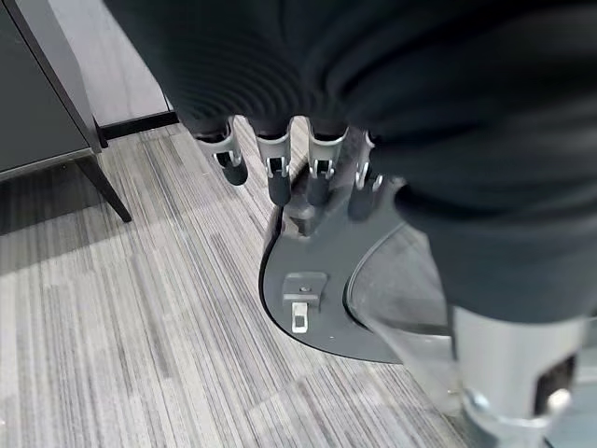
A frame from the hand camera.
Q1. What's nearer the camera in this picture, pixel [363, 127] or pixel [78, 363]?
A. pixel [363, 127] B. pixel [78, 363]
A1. A.

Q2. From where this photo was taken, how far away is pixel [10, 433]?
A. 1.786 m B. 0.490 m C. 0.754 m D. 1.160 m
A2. B.

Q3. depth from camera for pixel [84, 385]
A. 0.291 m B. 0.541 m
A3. B.

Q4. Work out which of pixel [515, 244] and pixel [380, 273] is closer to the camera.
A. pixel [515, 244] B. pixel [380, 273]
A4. A.

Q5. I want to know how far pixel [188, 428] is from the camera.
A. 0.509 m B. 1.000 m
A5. A.

